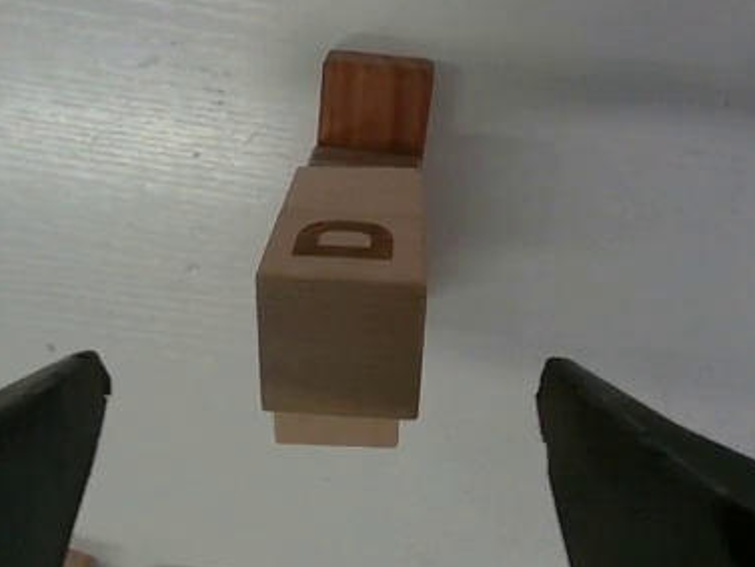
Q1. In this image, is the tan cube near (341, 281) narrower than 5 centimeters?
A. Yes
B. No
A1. A

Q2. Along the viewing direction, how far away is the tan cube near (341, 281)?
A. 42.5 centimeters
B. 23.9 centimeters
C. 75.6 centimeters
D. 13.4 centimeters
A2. D

